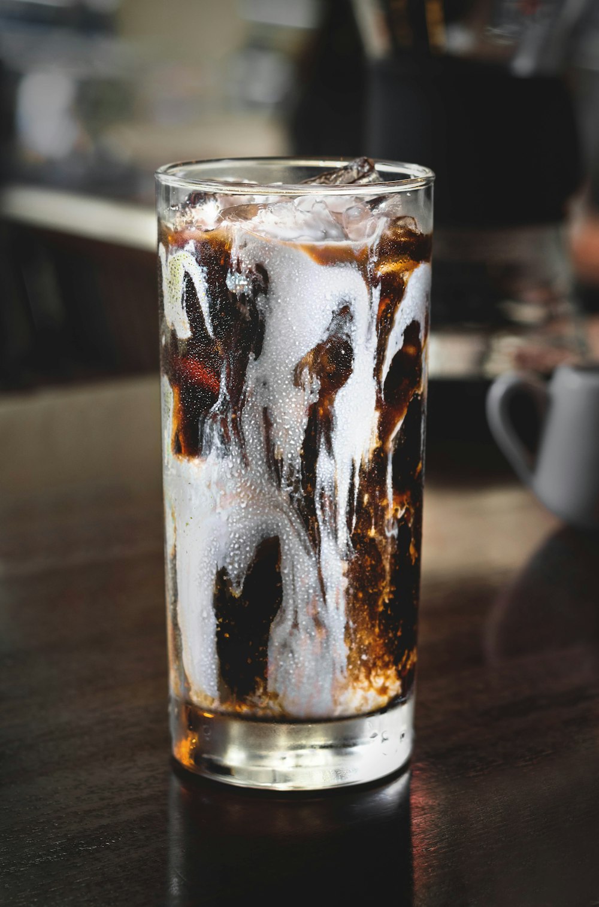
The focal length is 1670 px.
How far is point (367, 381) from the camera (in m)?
0.388
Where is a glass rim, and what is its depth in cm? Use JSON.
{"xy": [296, 190], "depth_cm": 37.3}
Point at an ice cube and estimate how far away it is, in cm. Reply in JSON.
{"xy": [348, 174], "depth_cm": 40.0}
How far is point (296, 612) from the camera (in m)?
0.392
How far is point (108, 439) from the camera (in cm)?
70.8
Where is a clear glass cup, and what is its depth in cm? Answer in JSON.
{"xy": [293, 463], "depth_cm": 38.7}
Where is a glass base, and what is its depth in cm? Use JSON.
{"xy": [292, 748], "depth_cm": 39.4}
